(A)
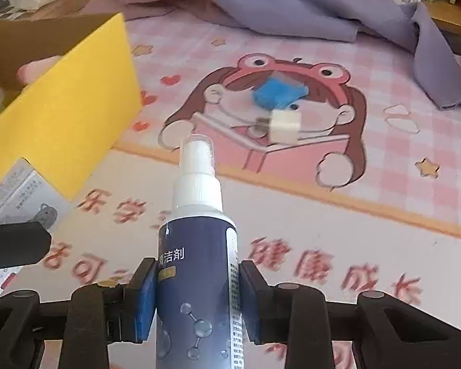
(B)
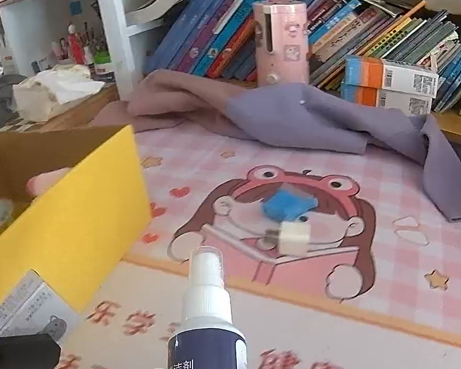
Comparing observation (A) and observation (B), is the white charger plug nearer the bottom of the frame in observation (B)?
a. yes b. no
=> a
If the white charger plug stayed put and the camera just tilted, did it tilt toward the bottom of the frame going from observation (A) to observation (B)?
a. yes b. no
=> b
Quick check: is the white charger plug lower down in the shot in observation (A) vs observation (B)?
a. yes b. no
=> b
